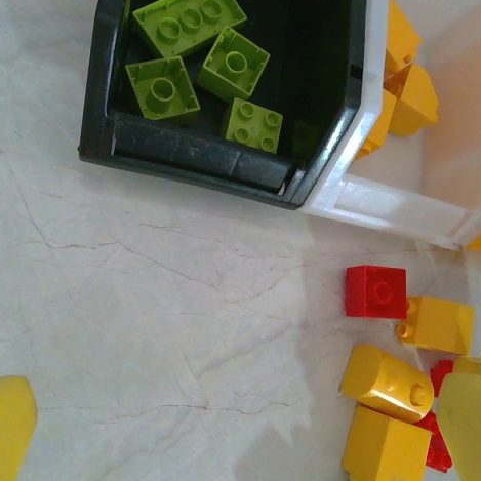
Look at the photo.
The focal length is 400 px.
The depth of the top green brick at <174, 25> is 0.23 meters.
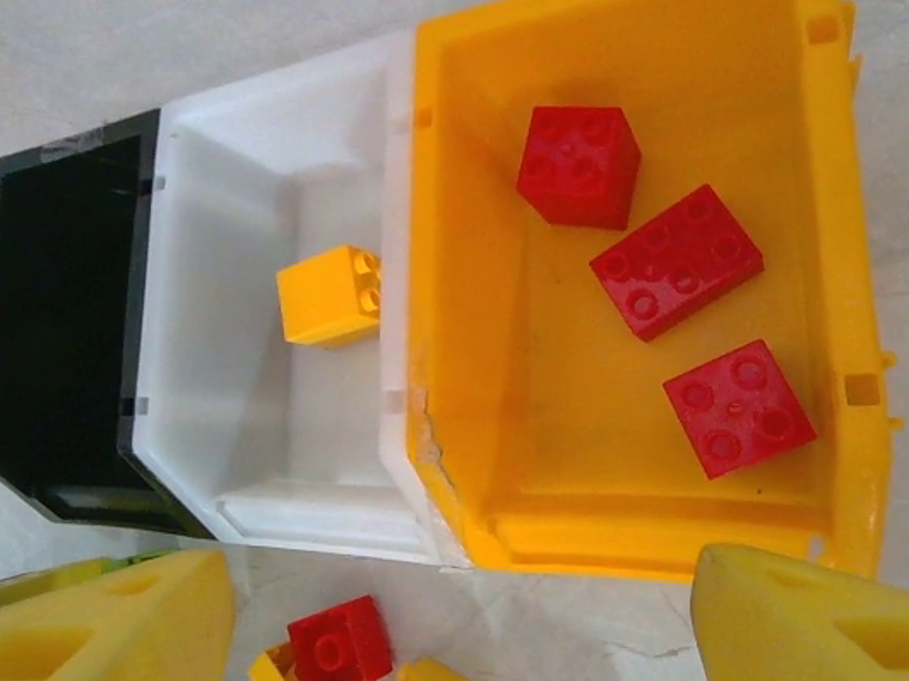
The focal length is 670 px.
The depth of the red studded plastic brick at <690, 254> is 0.23 meters.
